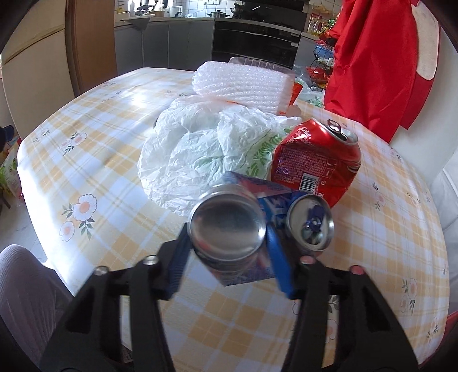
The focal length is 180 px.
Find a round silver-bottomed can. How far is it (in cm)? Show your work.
Pixel: (226, 222)
Opposite edges: (200, 196), (254, 260)
Size in the image = √((254 − 200)² + (260 − 196)²) = 84 px
Physical size ≈ 5.4 cm
Depth = focal length × physical size / size in the image = 180 × 5.4 / 84 = 11.6 cm
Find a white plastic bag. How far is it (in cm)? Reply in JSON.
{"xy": [201, 138], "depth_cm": 17.3}
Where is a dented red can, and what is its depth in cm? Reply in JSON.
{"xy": [317, 159], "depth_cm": 15.3}
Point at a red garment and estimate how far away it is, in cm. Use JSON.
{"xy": [363, 81], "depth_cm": 30.3}
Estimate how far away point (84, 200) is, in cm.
16.2
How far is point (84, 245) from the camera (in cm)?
12.9
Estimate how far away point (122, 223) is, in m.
0.156
